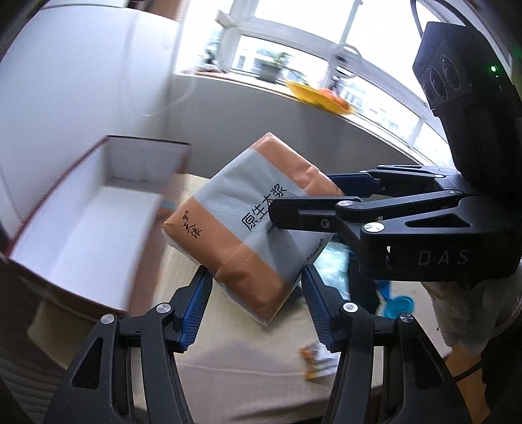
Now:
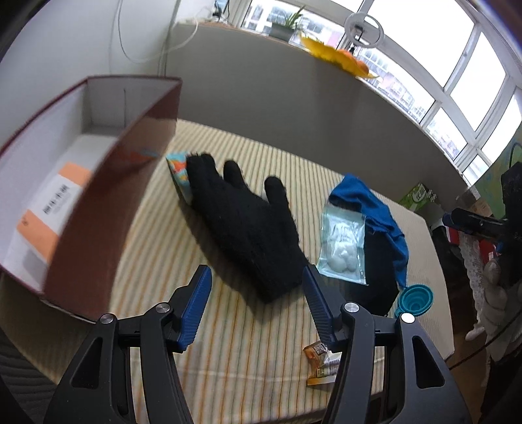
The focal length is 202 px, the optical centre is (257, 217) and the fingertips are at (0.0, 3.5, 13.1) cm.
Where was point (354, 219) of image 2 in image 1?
[338, 249]
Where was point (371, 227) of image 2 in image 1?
[353, 254]
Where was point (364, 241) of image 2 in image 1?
[348, 267]
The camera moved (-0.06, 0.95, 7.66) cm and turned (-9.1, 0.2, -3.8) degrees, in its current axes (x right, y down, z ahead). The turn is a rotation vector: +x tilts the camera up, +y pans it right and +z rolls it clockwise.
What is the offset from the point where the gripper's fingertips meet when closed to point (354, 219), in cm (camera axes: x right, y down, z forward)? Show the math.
Match in image 1: (338, 249)
Lens distortion: too large to triangulate
Estimated depth: about 28.3 cm
Right of the camera: about 14.8 cm
Down from the camera: about 0.3 cm
Offset = (right, down, depth) - fingertips = (14.8, 0.3, 28.3) - (0.0, 3.5, 13.1) = (14.8, -3.2, 15.2) cm
Would the fingertips close on that exact spot? no
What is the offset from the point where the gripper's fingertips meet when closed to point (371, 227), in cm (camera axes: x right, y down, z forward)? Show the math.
Match in image 1: (353, 254)
Lens distortion: too large to triangulate
Estimated depth: about 29.5 cm
Right of the camera: about 18.8 cm
Down from the camera: about 1.6 cm
Offset = (right, down, depth) - fingertips = (18.8, 1.6, 29.5) - (0.0, 3.5, 13.1) = (18.8, -1.9, 16.4) cm
Would the fingertips close on that exact spot? no
